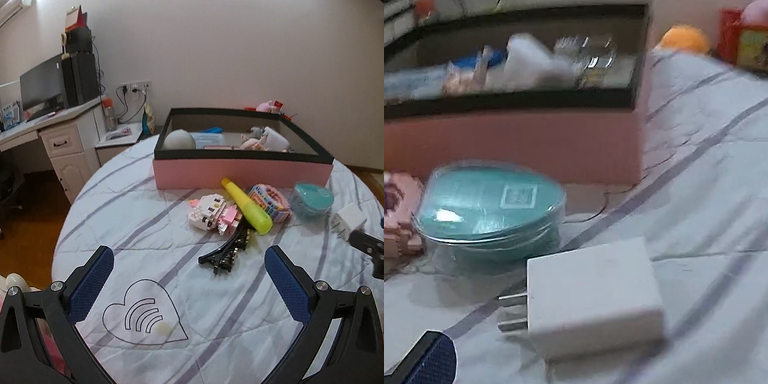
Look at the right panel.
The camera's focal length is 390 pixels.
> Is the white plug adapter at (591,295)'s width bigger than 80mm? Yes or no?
no
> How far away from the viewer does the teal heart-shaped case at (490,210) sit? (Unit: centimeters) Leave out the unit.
16.7
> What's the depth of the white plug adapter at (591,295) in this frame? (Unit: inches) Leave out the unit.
5.5
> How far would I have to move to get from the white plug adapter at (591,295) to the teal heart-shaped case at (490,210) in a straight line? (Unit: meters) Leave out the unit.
0.063
